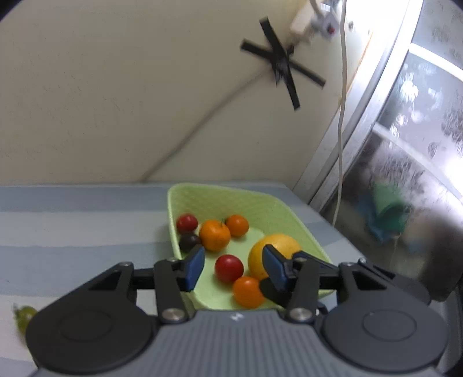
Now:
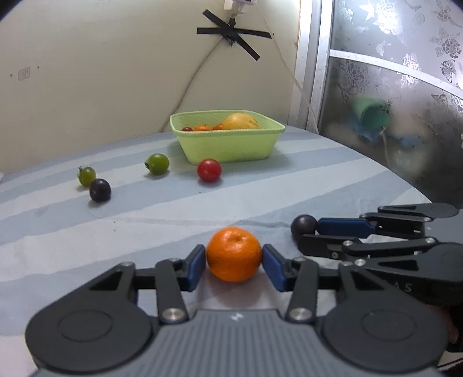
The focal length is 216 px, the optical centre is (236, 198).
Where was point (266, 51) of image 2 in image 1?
[309, 100]
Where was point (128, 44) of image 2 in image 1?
[129, 29]
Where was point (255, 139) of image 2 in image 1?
hidden
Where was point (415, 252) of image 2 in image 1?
on the gripper
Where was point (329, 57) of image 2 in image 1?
[371, 131]
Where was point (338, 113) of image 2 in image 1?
[356, 197]
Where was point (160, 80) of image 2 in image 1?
[161, 106]
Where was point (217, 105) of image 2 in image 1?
[228, 158]
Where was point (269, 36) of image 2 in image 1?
[320, 83]
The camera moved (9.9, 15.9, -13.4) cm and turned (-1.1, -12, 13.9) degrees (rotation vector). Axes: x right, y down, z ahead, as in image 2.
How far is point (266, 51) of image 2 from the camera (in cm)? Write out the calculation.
Same point in image 1: (309, 100)
Lens distortion: too large to triangulate
Depth ≈ 50.7 cm
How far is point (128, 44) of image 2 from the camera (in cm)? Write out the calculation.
Same point in image 1: (129, 29)
Lens distortion: too large to triangulate
Depth ≈ 33.0 cm
